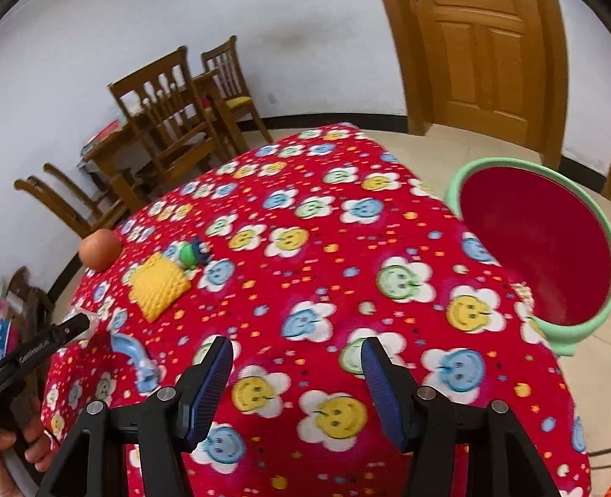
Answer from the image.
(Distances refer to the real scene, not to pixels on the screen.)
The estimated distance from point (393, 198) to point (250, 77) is 220.3 cm.
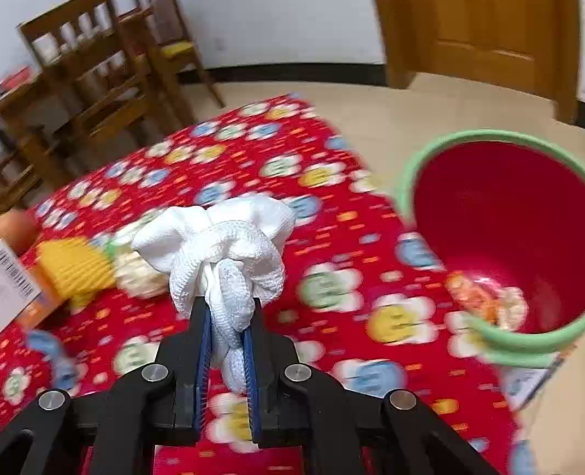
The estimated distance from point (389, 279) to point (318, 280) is 4.9 cm.
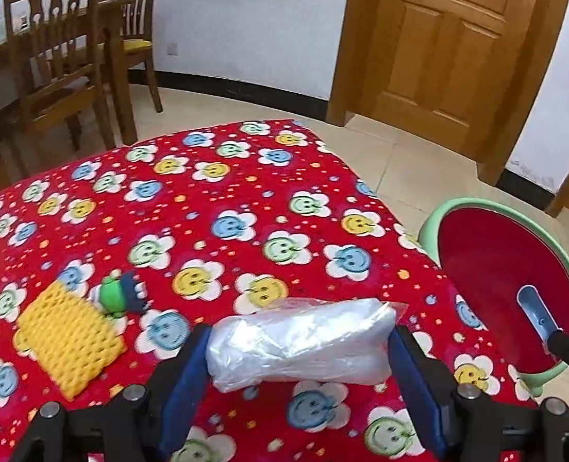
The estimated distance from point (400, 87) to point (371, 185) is 72.0 cm.
